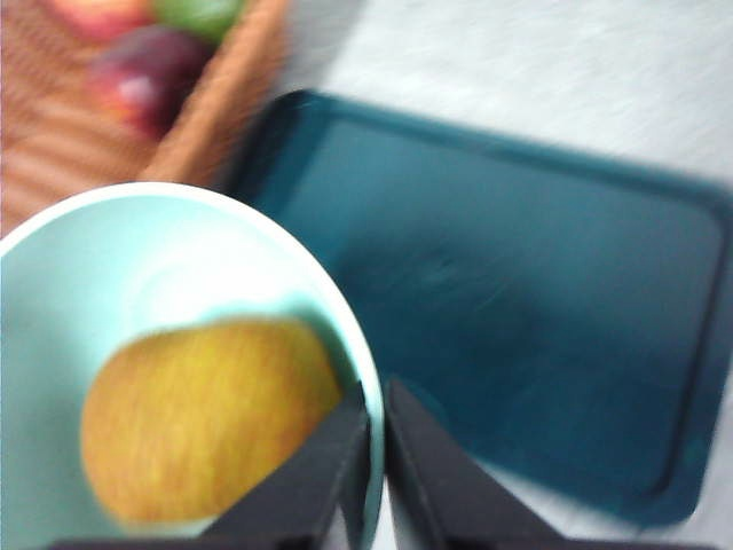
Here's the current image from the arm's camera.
Q1. Which is the closer of the two, the spot at (300, 430) or the spot at (565, 148)?
A1. The spot at (300, 430).

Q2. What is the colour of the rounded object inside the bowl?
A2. Golden yellow-orange

Q3. Depth to the spot at (515, 355), please. Report lengths in inches.
A3. 9.6 inches.

Q4. What's the depth to the spot at (207, 418) in inches?
A4. 4.7 inches.

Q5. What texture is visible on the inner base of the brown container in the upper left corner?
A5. Ridges or stripes

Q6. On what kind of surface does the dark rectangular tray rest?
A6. The tray rests on a light grey surface.

